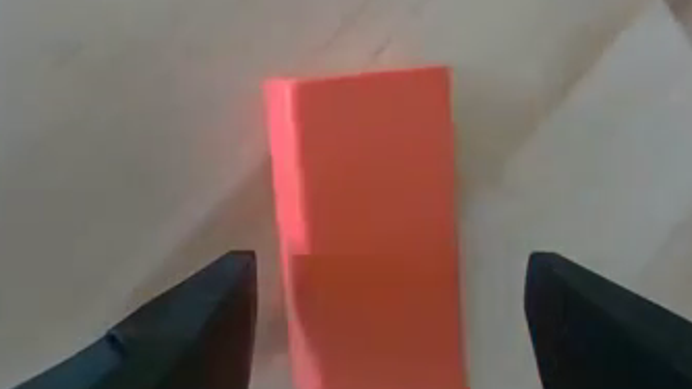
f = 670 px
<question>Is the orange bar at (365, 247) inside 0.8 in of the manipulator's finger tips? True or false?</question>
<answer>true</answer>
